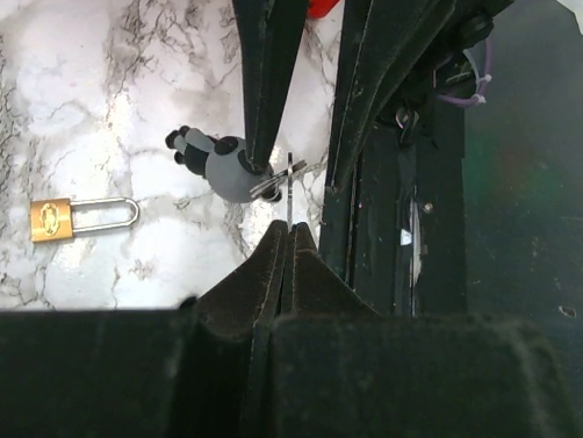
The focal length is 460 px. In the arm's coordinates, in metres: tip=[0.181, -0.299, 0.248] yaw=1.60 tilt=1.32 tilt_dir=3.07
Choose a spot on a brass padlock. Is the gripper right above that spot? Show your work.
Brass padlock: at (55, 217)
Going straight down, the gripper lands at: (194, 318)
Gap right in the picture ≈ -0.107 m
Gap up in the picture ≈ 0.062 m
Picture right, in the arm's axes = (cos(yaw), sin(yaw)) = (cos(1.60), sin(1.60)) = (-0.029, 1.000)
Picture up, in the arm's axes = (-sin(yaw), cos(yaw)) = (-1.000, -0.029)
Move = gap right × picture right + gap up × picture up = -0.107 × (-0.029, 1.000) + 0.062 × (-1.000, -0.029) = (-0.059, -0.109) m
Target = tip + move = (0.181, -0.299) + (-0.059, -0.109) = (0.122, -0.408) m
Length of the move = √((-0.059)² + (-0.109)²) = 0.124 m
Lined up (within 0.02 m)? 0.124 ≥ 0.02, so no
